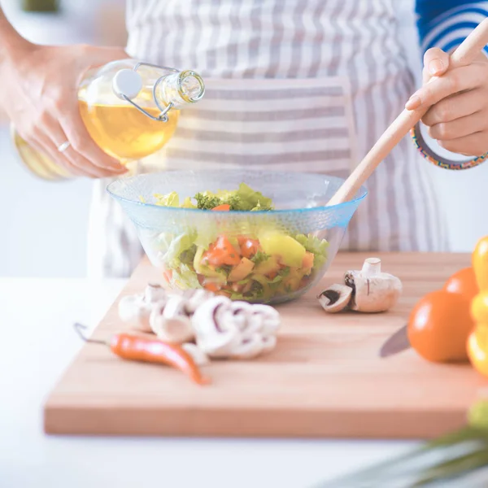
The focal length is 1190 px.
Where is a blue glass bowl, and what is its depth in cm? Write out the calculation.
Position in the image: (246, 233)
Edges: (132, 221), (342, 238)
Span in the image = √((342 − 132)² + (238 − 221)²) = 211 px
Physical span ≈ 18.3 cm
Distance from the camera = focal length × physical span ÷ span in the image = 1190 × 18.3 ÷ 211 = 103.2 cm
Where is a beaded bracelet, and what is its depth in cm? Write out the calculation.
Position in the image: (437, 157)
Edges: (410, 134), (473, 167)
Span in the image = √((473 − 410)² + (167 − 134)²) = 71 px
Physical span ≈ 7.1 cm
Distance from the camera = focal length × physical span ÷ span in the image = 1190 × 7.1 ÷ 71 = 119.0 cm
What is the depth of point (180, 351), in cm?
89.0
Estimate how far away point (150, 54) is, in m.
1.266
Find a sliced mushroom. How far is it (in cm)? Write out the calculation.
Position in the image: (234, 328)
Edges: (192, 323), (274, 333)
Span in the image = √((274 − 192)² + (333 − 323)²) = 83 px
Physical span ≈ 6.4 cm
Distance from the camera = focal length × physical span ÷ span in the image = 1190 × 6.4 ÷ 83 = 91.8 cm
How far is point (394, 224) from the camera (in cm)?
128.9
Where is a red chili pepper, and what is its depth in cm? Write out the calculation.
Position in the image: (151, 353)
Edges: (75, 327), (208, 379)
Span in the image = √((208 − 75)² + (379 − 327)²) = 143 px
Physical span ≈ 10.8 cm
Distance from the camera = focal length × physical span ÷ span in the image = 1190 × 10.8 ÷ 143 = 89.9 cm
